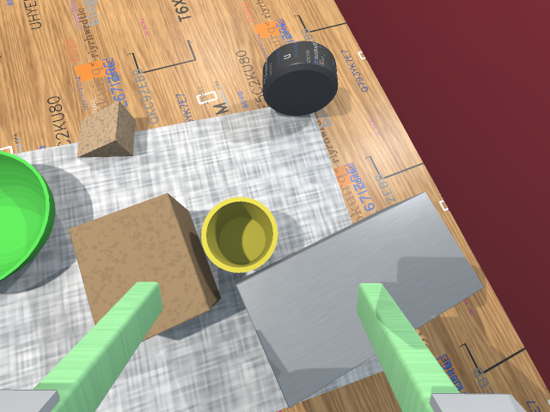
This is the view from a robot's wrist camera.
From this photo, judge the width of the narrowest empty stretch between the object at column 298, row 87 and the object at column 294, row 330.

roughly 0.14m

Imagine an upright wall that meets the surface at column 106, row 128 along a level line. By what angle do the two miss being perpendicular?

roughly 32°

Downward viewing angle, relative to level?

roughly 75°

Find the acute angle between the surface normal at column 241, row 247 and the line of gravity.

roughly 0°

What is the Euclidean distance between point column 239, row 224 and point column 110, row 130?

roughly 0.17m

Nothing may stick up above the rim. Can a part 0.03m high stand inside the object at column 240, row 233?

yep

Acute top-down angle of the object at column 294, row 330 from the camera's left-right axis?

roughly 26°

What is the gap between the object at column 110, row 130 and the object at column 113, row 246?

roughly 0.09m

